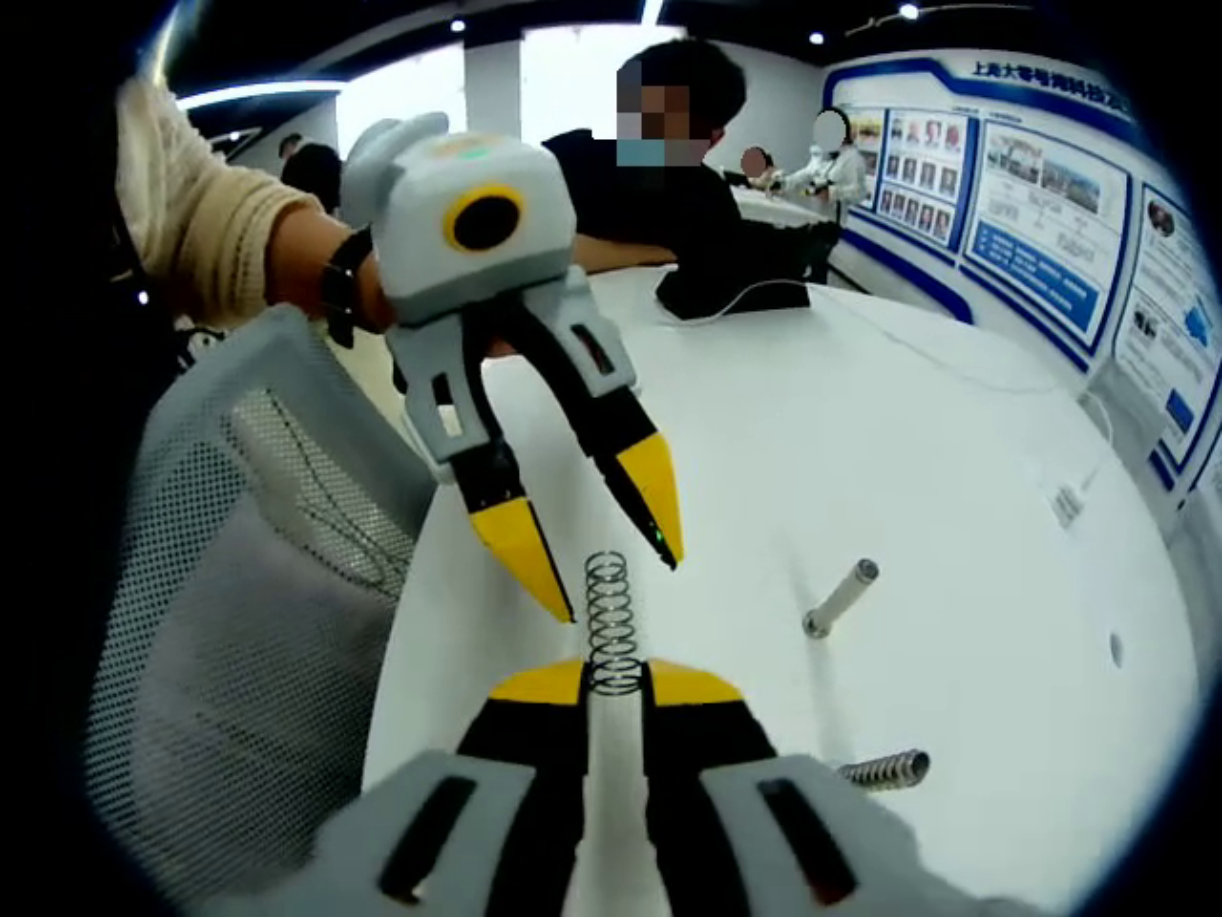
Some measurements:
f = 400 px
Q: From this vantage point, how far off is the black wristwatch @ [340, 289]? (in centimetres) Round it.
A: 17 centimeters or so.
